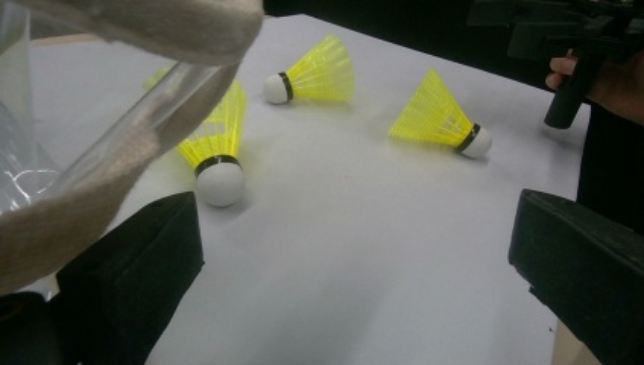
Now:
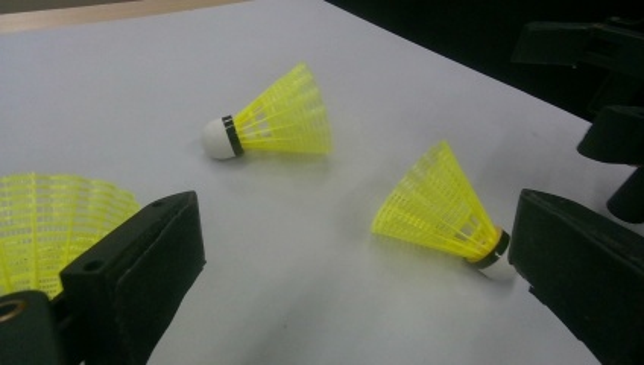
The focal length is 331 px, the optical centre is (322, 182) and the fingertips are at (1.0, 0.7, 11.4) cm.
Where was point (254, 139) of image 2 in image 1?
[301, 85]
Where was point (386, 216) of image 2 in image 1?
[397, 124]
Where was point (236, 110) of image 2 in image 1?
[286, 68]
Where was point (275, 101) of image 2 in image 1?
[315, 57]
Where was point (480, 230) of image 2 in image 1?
[460, 121]
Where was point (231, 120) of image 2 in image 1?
[285, 74]
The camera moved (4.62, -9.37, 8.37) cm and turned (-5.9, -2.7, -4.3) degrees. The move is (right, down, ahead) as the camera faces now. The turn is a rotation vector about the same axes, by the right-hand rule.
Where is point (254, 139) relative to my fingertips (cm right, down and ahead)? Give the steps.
Same point in image 1: (301, 85)
Lens distortion: small
With the camera's turn undone = (301, 85) rotated by (5.9, 2.7, 4.3) degrees = (325, 46)
Shift in y = 46 - 139 = -93 px
Pixels from centre = 46 - 182 = -136 px
Depth = (focal length * move down - pixels from centre * move ahead) / shift = (331 * (-9.37) - (-136) * 8.37) / (-93) = (-3101.47 - (-1138.32)) / (-93) = -1963.15 / (-93) = 21.1 cm
Right of the camera = (x - centre x) * depth / focal length = (254 - 322) * 21.1 / 331 = -4.3 cm
Down from the camera = (y - centre y) * depth / focal length = (139 - 182) * 21.1 / 331 = -2.7 cm
Offset = (right, down, depth) - fingertips = (-4.3, -2.7, 21.1) - (1.0, 0.7, 11.4) = (-5.3, -3.4, 9.7) cm
If I closed now, would that point be between the fingertips? no
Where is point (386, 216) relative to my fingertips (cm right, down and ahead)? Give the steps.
Same point in image 1: (397, 124)
Lens distortion: small
With the camera's turn undone = (397, 124) rotated by (5.9, 2.7, 4.3) degrees = (421, 94)
Shift in y = 94 - 216 = -122 px
Pixels from centre = 94 - 182 = -88 px
Depth = (focal length * move down - pixels from centre * move ahead) / shift = (331 * (-9.37) - (-88) * 8.37) / (-122) = (-3101.47 - (-736.56)) / (-122) = -2364.91 / (-122) = 19.4 cm
Right of the camera = (x - centre x) * depth / focal length = (386 - 322) * 19.4 / 331 = 3.8 cm
Down from the camera = (y - centre y) * depth / focal length = (216 - 182) * 19.4 / 331 = 2.0 cm
Offset = (right, down, depth) - fingertips = (3.8, 2.0, 19.4) - (1.0, 0.7, 11.4) = (2.8, 1.3, 8.0) cm
If I closed now, would that point be between the fingertips? no
